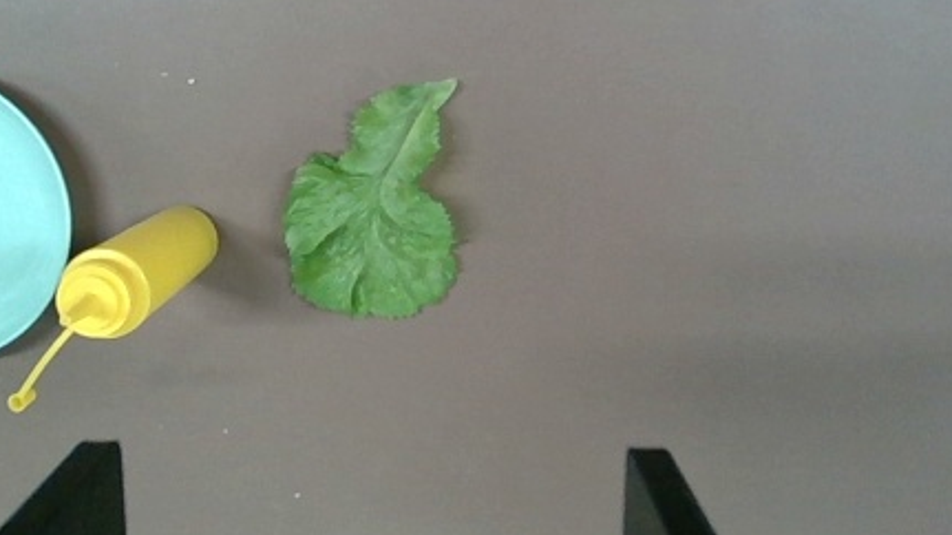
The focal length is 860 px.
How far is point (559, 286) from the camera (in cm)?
57.0
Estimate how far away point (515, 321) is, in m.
0.574
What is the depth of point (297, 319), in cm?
58.0
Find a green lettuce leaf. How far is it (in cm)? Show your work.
Location: (372, 242)
Edges: (371, 100), (371, 315)
Size in pixels = 315 − 100 = 215 px
Actual size ≈ 14.2 cm
Depth = focal length × actual size / size in pixels = 860 × 14.2 / 215 = 56.8 cm
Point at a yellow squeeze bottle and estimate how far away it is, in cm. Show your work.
Location: (120, 279)
Edges: (72, 262), (124, 333)
Size in pixels = √((124 − 72)² + (333 − 262)²) = 88 px
Actual size ≈ 4.5 cm
Depth = focal length × actual size / size in pixels = 860 × 4.5 / 88 = 44.0 cm
